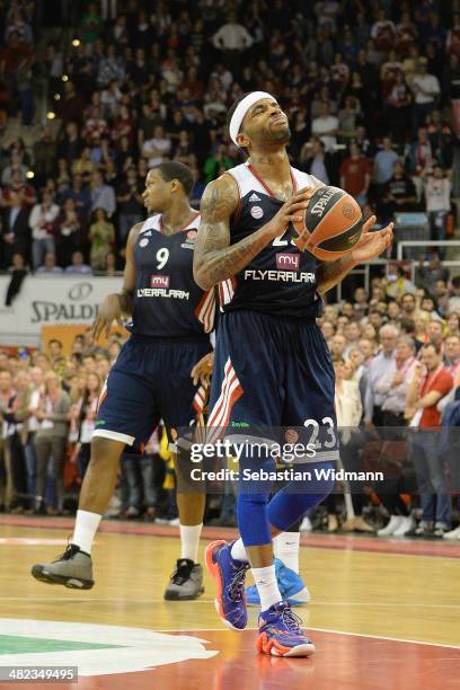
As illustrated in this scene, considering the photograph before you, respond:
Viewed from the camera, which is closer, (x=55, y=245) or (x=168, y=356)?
(x=168, y=356)

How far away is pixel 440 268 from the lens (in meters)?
17.5

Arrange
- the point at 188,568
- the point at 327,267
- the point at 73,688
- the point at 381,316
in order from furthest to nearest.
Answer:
1. the point at 381,316
2. the point at 188,568
3. the point at 327,267
4. the point at 73,688

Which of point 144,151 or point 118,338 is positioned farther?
point 144,151

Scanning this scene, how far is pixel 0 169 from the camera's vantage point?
2530 centimetres

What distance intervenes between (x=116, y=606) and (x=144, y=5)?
2162 cm

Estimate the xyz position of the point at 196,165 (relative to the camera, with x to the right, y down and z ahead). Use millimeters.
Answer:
(-550, -2974, 22766)

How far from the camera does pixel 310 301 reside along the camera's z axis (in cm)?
631

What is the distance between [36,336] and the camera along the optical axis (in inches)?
815

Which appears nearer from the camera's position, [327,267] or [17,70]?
[327,267]

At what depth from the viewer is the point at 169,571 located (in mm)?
9586

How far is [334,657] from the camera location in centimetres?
552

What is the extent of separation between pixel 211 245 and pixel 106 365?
10349 millimetres

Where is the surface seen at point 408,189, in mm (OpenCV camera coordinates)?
(2600, -2256, 20031)

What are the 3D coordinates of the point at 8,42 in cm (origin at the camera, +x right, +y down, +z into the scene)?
(-439, -600, 2727)

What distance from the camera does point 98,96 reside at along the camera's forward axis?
82.3 feet

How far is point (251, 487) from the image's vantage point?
19.4 ft

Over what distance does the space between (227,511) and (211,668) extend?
30.8 feet

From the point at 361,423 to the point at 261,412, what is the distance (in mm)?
8219

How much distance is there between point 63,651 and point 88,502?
2.28 metres

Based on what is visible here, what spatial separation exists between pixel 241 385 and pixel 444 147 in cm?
1539

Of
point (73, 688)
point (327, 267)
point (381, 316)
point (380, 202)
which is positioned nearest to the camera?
point (73, 688)

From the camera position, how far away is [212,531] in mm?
13852
